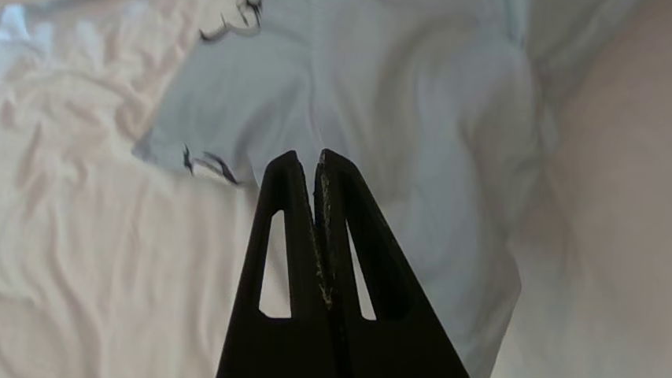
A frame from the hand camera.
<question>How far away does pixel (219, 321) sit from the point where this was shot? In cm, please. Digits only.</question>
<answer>38.6</answer>
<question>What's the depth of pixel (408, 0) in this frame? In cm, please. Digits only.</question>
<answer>23.1</answer>
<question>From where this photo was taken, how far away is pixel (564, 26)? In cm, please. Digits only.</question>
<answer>23.6</answer>
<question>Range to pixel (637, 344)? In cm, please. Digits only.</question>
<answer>27.8</answer>
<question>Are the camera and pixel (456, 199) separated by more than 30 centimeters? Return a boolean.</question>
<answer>false</answer>
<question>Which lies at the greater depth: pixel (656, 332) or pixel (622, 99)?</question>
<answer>pixel (622, 99)</answer>
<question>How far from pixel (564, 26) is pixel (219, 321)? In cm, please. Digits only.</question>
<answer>30.0</answer>
